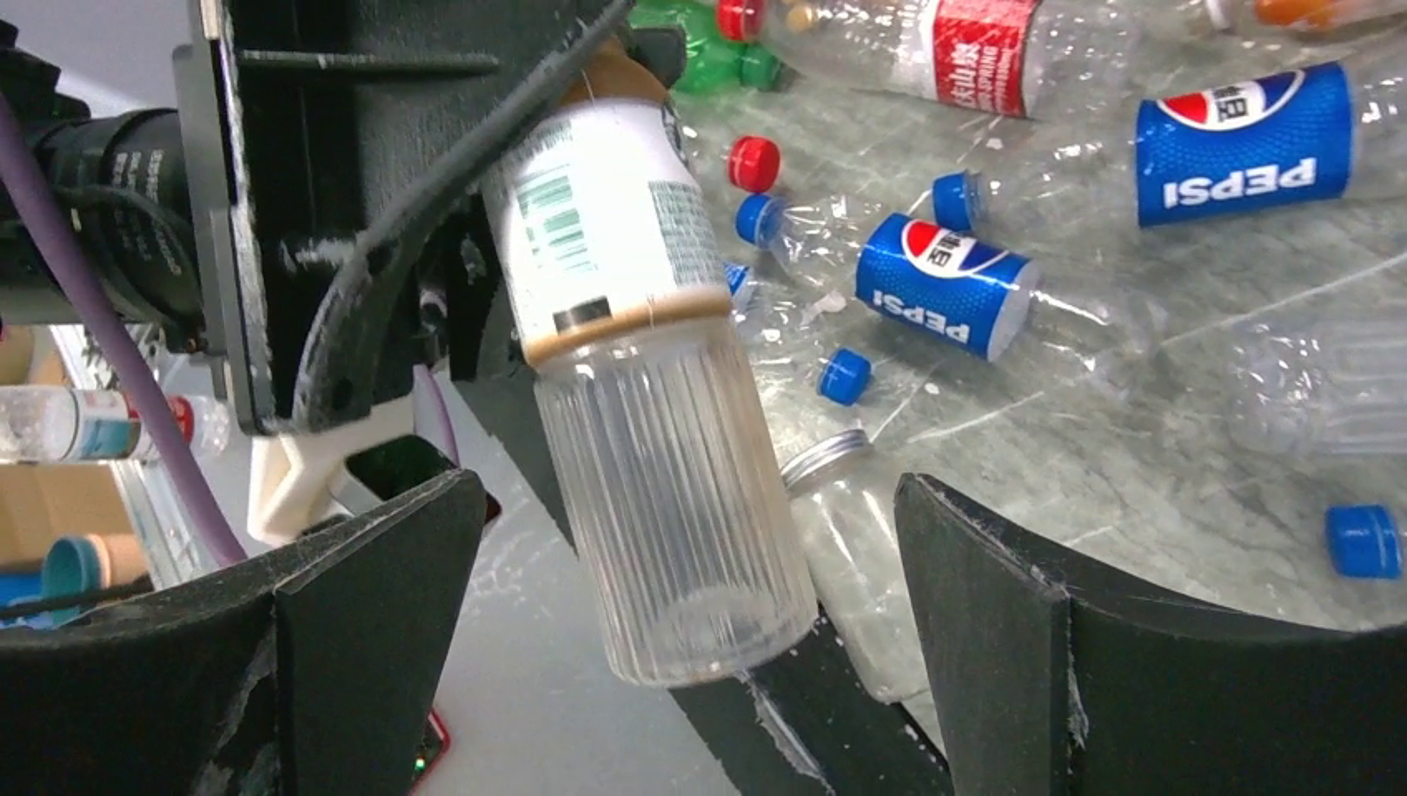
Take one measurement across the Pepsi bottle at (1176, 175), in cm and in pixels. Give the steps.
True size ~ 5.6 cm
Edges: (1166, 98), (1182, 221)
Size in the image = sqrt((1182 - 1166)**2 + (221 - 98)**2) = 124 px
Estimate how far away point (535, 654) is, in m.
0.518
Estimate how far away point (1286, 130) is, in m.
0.295
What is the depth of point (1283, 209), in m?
0.339
